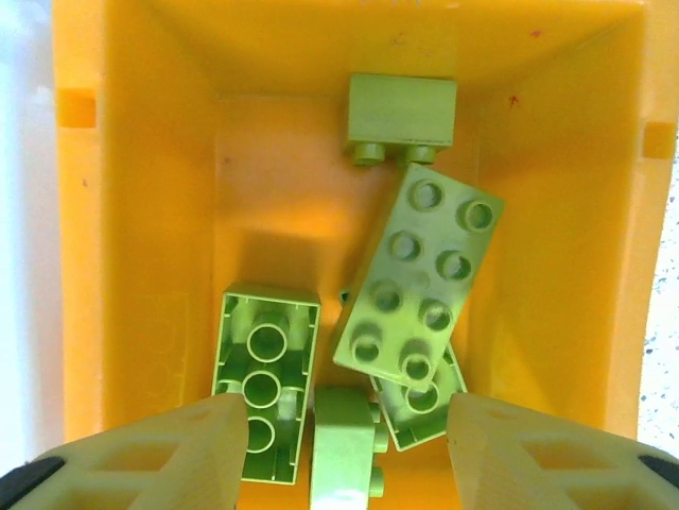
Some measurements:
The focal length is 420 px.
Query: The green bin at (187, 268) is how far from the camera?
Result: I can't see the green bin here.
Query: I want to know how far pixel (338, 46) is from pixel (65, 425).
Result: About 10.2 cm.
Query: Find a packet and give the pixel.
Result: This photo doesn't show any packet.
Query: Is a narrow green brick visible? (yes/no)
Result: Yes
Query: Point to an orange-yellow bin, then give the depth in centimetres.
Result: (139, 214), 8.8 cm
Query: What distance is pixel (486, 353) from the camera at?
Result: 14.8 cm from the camera.
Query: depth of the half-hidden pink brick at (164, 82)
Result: I can't find the half-hidden pink brick in this picture.
